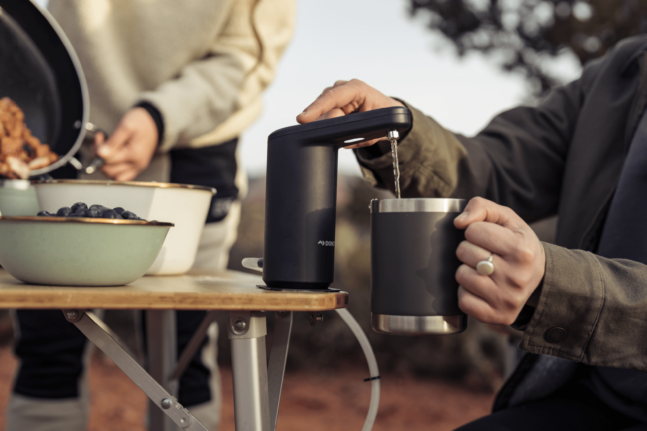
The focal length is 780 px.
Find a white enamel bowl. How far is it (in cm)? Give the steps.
Pixel: (145, 207)
Edges: (35, 182), (202, 229)
Apparent size = √((202 − 35)² + (229 − 182)²) = 173 px
True size ≈ 20.1 cm
Distance = focal length × true size / apparent size = 780 × 20.1 / 173 = 90.6 cm
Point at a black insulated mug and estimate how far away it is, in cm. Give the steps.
Pixel: (415, 266)
Edges: (413, 199), (417, 334)
Apparent size = √((417 − 413)² + (334 − 199)²) = 135 px
True size ≈ 12.4 cm
Distance = focal length × true size / apparent size = 780 × 12.4 / 135 = 71.6 cm
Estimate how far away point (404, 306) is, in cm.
72.2
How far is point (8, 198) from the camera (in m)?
0.988
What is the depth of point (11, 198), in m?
0.988
